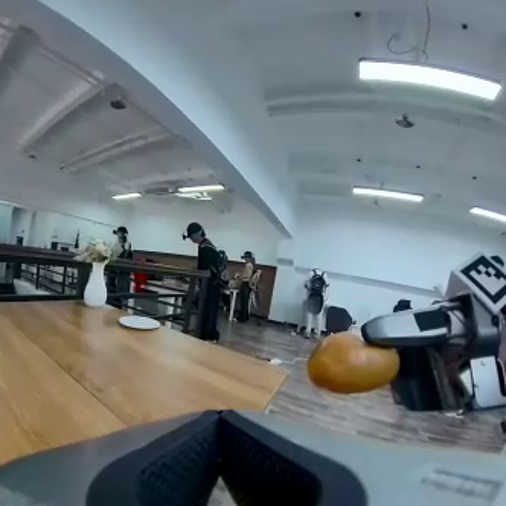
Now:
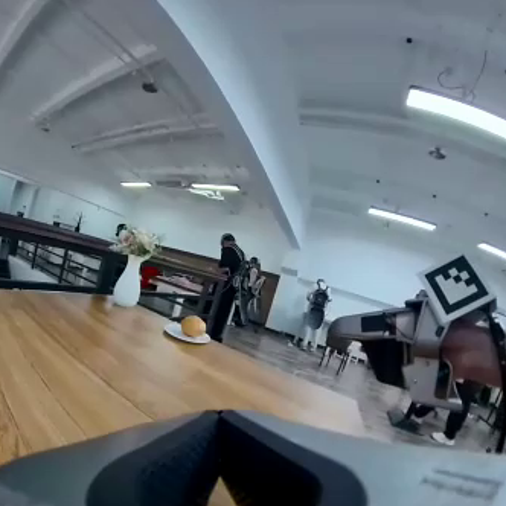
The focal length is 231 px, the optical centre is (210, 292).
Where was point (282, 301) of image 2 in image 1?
[282, 291]
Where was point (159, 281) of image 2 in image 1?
[149, 285]
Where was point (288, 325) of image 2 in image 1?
[290, 314]
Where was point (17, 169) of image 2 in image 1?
[11, 196]
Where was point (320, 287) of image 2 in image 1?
[316, 273]
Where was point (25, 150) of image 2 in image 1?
[16, 177]
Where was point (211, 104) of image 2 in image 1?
[163, 114]
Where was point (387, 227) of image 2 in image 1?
[377, 205]
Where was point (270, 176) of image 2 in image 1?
[240, 171]
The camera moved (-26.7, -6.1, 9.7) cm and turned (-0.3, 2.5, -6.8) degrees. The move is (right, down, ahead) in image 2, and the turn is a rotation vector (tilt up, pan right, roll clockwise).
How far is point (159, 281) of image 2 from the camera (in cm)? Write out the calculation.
Same point in image 1: (149, 285)
Lens distortion: small
With the camera's turn undone = (149, 285) rotated by (0.3, -2.5, 6.8) degrees = (139, 276)
Shift in x = 139 - 159 = -20 px
Pixels from centre = 139 - 210 = -71 px
Depth = (focal length * move right - pixels from centre * move ahead) / shift = (231 * (-26.7) - (-71) * 9.7) / (-20) = (-6167.7 - (-688.7)) / (-20) = -5479 / (-20) = 273.9 cm
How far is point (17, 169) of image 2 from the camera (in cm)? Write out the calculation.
Same point in image 1: (11, 196)
Lens distortion: too large to triangulate
Estimated depth: about 468.3 cm
